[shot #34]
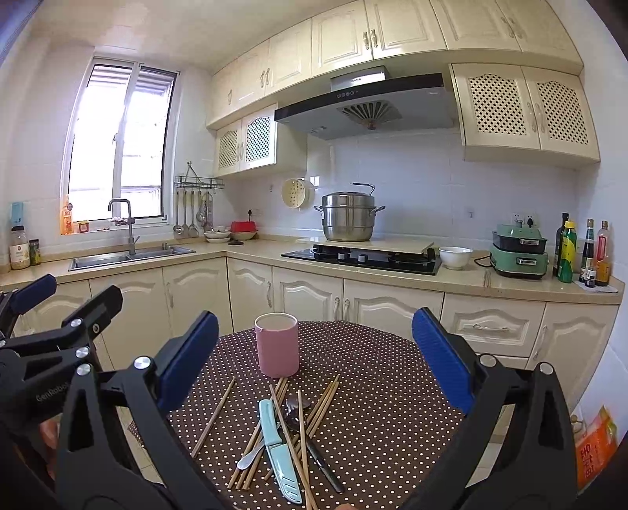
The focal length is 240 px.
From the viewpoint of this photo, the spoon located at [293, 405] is 32 cm away.
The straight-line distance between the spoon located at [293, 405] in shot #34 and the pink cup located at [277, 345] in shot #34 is 12 cm.
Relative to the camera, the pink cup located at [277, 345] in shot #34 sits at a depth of 40 cm.
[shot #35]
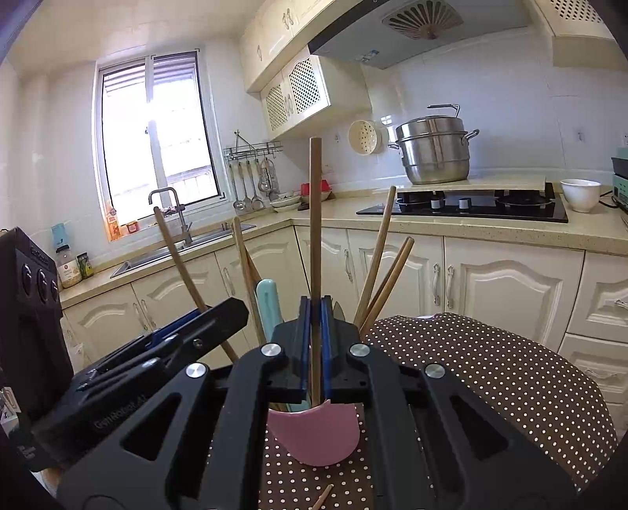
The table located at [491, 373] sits 20 cm from the camera.
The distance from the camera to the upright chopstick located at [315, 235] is 13 cm.
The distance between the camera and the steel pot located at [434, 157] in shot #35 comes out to 74 cm.
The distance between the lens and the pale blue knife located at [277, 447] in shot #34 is 23 cm.
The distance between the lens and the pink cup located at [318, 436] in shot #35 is 14 cm.
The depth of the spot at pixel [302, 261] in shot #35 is 129 cm.
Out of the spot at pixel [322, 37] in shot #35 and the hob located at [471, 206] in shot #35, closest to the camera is the hob located at [471, 206] in shot #35.
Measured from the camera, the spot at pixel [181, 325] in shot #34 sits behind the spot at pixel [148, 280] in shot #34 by 16 cm.
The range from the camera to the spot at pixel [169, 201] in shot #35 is 141 cm.
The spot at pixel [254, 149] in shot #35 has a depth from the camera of 165 cm.
